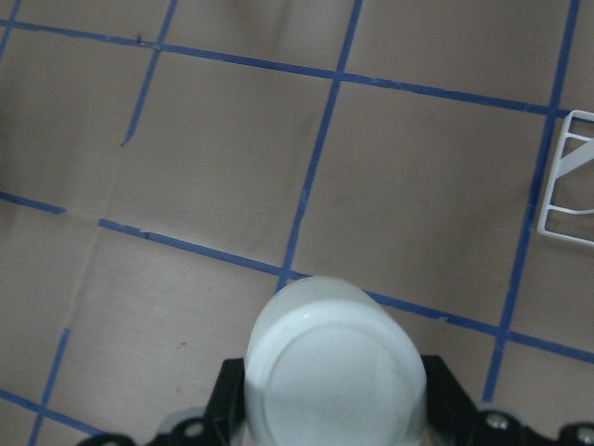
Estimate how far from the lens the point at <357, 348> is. Roughly 13.5 cm from the viewpoint.
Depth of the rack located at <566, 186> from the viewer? Estimated at 44.7 cm.
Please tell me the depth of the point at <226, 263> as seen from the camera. I'd estimate 50.5 cm.
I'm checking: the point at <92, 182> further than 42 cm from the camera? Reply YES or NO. YES
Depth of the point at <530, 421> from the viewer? It's 42.6 cm away.
